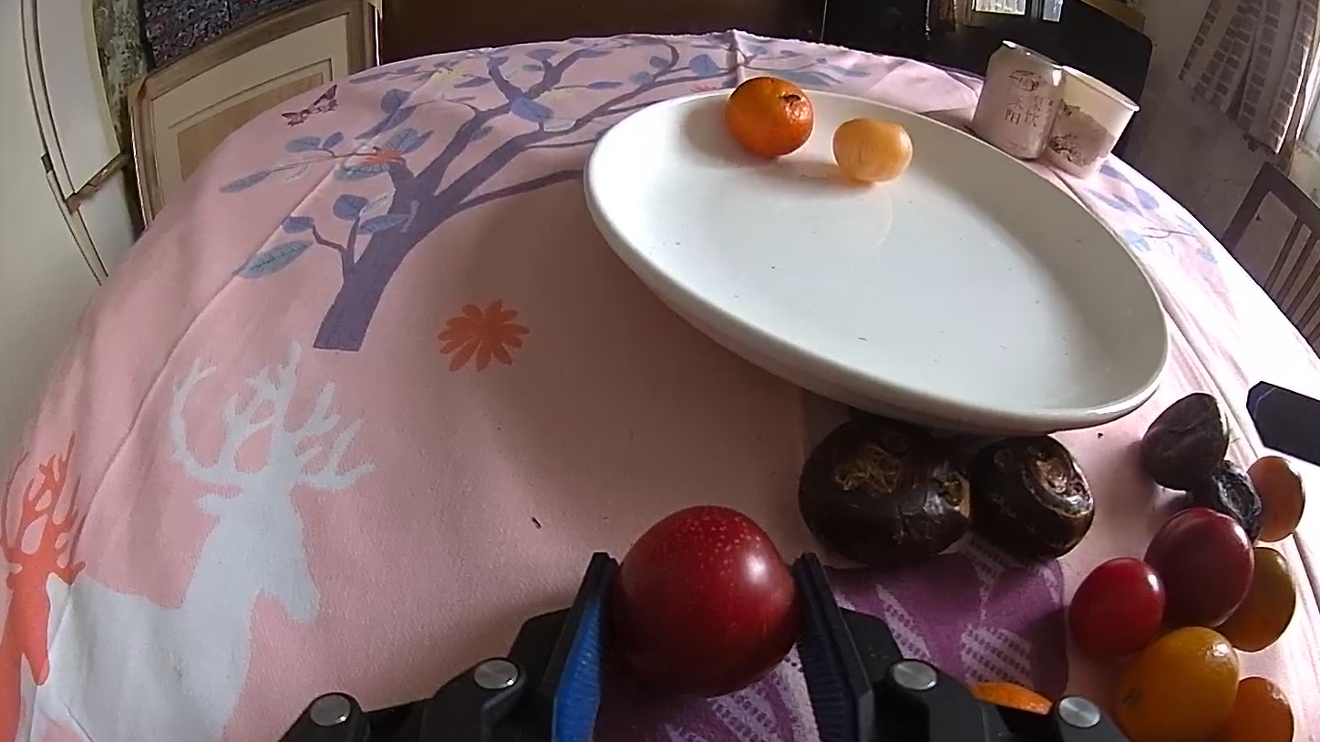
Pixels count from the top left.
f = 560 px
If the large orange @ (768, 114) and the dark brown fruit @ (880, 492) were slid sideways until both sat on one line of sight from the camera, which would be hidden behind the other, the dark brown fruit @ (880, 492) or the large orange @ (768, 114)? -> the large orange
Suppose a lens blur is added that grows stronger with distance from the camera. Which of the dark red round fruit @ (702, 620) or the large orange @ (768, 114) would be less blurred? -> the dark red round fruit
